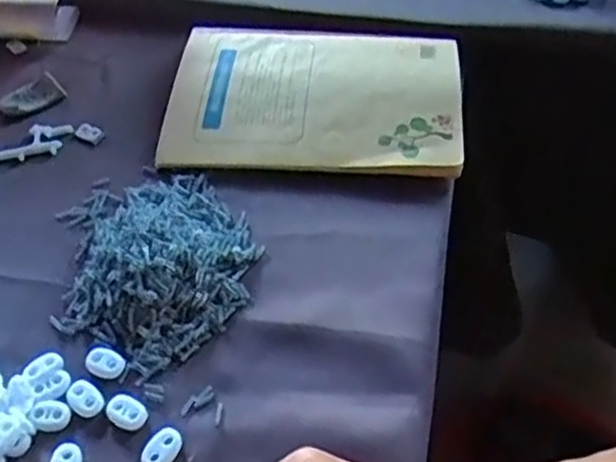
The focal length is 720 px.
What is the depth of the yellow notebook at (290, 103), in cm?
51.7
